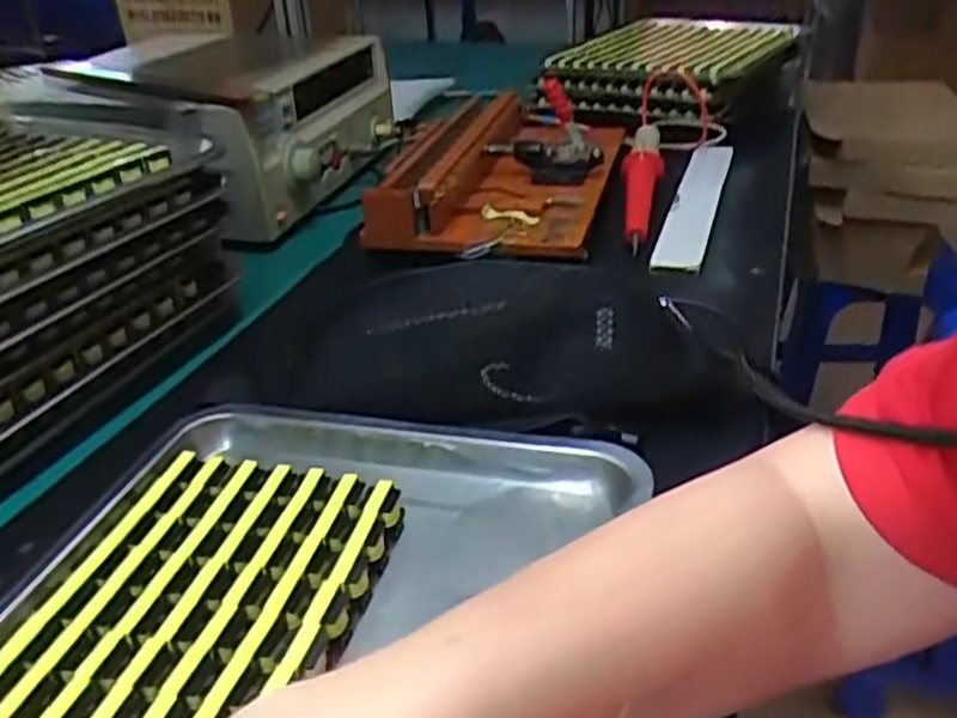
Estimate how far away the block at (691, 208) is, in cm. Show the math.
Edges: (715, 145), (672, 269)
True span ≈ 12.6 cm
Span in pixels = √((715 − 672)² + (269 − 145)²) = 131 px
Focal length ≈ 820 px
Distance = focal length × true span / span in pixels = 820 × 12.6 / 131 = 78.9 cm
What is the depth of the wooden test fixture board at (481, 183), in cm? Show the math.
Edges: (362, 193), (599, 202)
True span ≈ 23.9 cm
Span in pixels = √((599 − 362)² + (202 − 193)²) = 237 px
Distance = focal length × true span / span in pixels = 820 × 23.9 / 237 = 82.7 cm
